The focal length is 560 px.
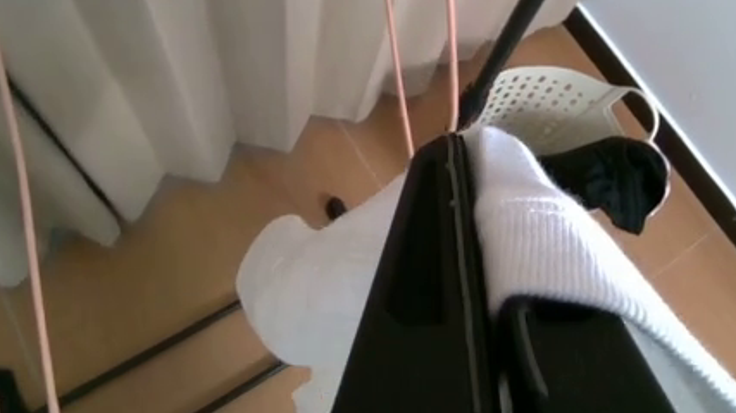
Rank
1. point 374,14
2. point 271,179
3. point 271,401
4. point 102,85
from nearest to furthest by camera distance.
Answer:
point 102,85 < point 374,14 < point 271,401 < point 271,179

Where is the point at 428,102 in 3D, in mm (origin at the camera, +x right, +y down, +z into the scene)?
(169, -293, 1554)

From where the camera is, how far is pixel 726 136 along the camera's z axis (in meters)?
1.41

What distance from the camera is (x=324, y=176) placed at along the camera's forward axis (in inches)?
56.35

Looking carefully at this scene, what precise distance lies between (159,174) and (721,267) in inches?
58.76

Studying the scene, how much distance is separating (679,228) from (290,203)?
1.09 m

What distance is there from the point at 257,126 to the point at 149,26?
49.9 cm

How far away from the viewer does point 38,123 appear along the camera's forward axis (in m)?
0.85

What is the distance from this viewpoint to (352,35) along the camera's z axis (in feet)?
3.81

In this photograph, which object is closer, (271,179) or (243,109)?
(243,109)

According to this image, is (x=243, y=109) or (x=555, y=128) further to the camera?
(x=555, y=128)

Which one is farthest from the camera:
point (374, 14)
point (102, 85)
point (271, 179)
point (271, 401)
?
point (271, 179)

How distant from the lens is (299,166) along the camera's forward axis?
1430mm

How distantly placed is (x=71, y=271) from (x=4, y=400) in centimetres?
26.4

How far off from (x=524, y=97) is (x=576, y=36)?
0.50 meters

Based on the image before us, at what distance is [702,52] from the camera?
4.461 ft

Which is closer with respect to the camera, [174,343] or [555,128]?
[174,343]

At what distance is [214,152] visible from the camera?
4.114ft

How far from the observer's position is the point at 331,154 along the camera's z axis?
1.46 meters

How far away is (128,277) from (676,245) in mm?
1401

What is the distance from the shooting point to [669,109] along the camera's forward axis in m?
1.53

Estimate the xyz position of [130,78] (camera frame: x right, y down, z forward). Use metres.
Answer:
(-0.383, -0.210, 0.946)

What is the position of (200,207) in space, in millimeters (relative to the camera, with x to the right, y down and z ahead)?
(-385, -1, 1357)
